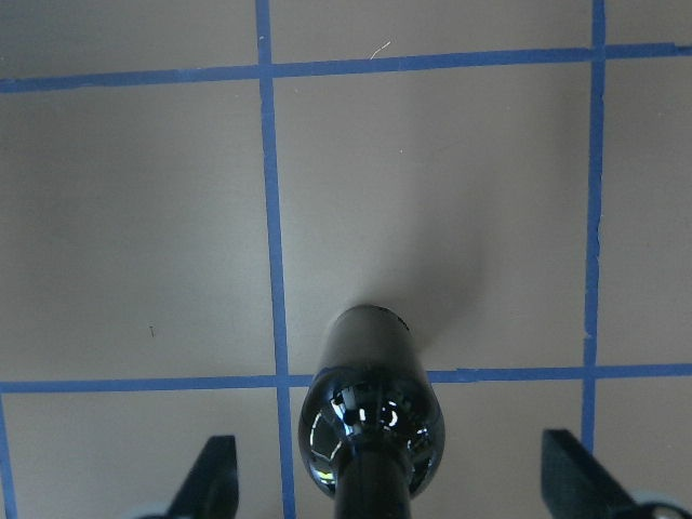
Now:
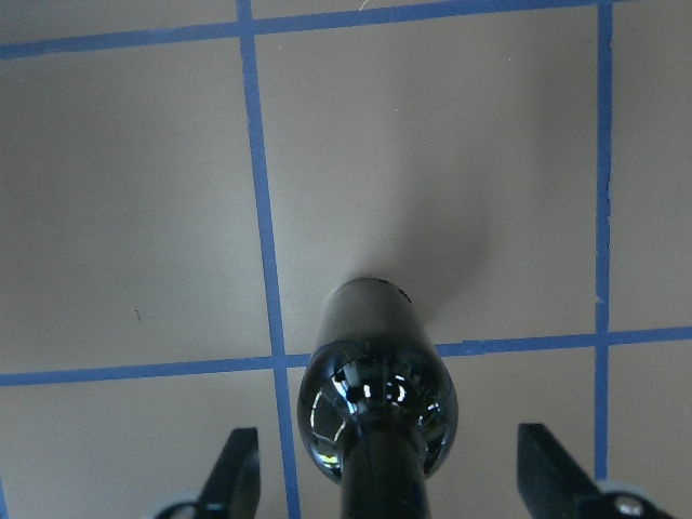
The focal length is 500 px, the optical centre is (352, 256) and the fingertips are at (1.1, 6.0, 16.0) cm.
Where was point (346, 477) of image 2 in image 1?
[339, 493]
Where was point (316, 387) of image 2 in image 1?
[316, 409]
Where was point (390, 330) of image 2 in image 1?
[387, 358]
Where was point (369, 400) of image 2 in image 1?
[363, 423]
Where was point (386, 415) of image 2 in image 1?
[378, 438]
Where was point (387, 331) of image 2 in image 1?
[383, 359]
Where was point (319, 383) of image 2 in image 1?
[319, 405]
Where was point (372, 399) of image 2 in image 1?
[366, 422]
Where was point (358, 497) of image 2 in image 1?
[349, 512]
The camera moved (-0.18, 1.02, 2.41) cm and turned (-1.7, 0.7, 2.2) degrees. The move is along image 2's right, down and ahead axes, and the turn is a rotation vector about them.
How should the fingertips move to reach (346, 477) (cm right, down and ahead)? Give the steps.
In image 1: (339, 493)
Lens distortion: small
Without the rotation = (339, 493) rotated by (1.7, -0.7, -2.2) degrees = (342, 476)
Disparity in x = 342 − 346 = -4 px, too small to triangulate
Depth ≈ 17.2 cm
Right of the camera = (x − centre x) × depth ÷ focal length = (346 − 352) × 17.2 ÷ 500 = -0.2 cm
Down from the camera = (y − centre y) × depth ÷ focal length = (477 − 256) × 17.2 ÷ 500 = 7.6 cm
Offset = (right, down, depth) − fingertips = (-0.2, 7.6, 17.2) − (1.1, 6.0, 16.0) = (-1.3, 1.6, 1.2) cm
Is that point where the fingertips would close? maybe
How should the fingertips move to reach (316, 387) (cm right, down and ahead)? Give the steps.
In image 1: (316, 409)
Lens distortion: small
Without the rotation = (316, 409) rotated by (1.7, -0.7, -2.2) degrees = (316, 394)
Disparity in y = 394 − 387 = 7 px, too small to triangulate
Depth ≈ 21.7 cm
Right of the camera = (x − centre x) × depth ÷ focal length = (316 − 352) × 21.7 ÷ 500 = -1.6 cm
Down from the camera = (y − centre y) × depth ÷ focal length = (387 − 256) × 21.7 ÷ 500 = 5.7 cm
Offset = (right, down, depth) − fingertips = (-1.6, 5.7, 21.7) − (1.1, 6.0, 16.0) = (-2.7, -0.3, 5.7) cm
Is that point where the fingertips would close? no
